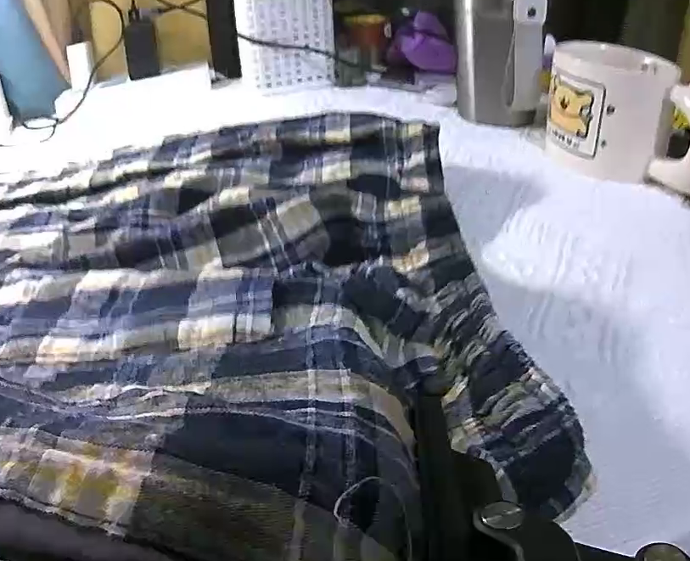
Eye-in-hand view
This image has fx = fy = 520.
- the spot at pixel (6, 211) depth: 32 centimetres
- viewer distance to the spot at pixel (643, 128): 30 centimetres
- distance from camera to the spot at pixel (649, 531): 13 centimetres
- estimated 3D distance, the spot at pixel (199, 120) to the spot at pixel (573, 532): 46 centimetres
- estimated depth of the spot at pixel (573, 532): 13 centimetres
